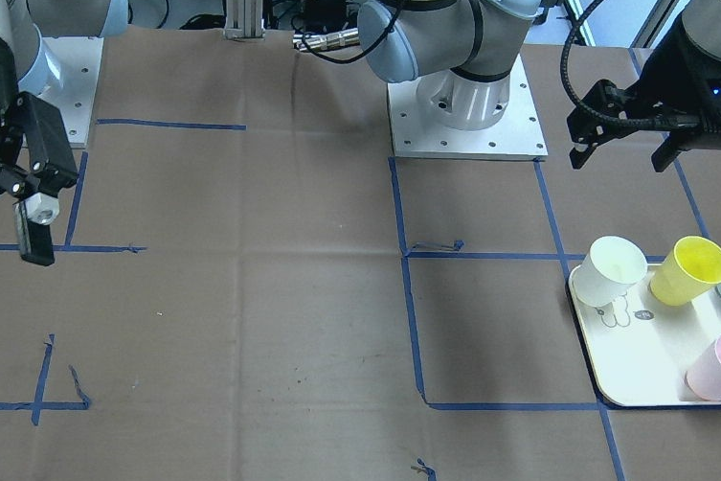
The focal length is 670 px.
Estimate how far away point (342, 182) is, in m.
1.05
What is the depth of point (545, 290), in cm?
96.0
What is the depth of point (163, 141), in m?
1.07
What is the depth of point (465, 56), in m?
0.95
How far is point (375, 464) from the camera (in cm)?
82.8
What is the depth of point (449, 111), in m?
1.08
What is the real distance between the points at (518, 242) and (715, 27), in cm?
50.2
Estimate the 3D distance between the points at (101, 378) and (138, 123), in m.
0.45
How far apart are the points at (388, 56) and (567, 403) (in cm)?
52.4
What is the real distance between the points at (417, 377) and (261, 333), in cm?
21.6
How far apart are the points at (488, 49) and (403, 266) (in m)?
0.34
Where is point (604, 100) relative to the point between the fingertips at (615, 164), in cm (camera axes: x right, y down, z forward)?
-5.8, -3.6, -10.0
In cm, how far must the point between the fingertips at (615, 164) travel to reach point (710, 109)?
12.7
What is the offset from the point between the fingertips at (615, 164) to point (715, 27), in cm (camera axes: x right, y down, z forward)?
-1.2, -6.6, -18.3
